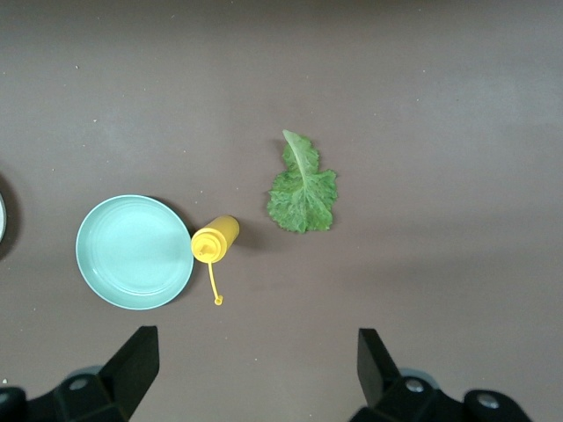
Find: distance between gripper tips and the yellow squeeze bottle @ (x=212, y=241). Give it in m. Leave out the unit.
0.278
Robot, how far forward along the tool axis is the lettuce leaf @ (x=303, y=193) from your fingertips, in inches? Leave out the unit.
15.8
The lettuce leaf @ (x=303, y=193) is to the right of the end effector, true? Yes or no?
yes
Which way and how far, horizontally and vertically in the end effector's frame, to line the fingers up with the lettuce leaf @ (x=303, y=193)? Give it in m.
right by 0.048 / up by 0.044
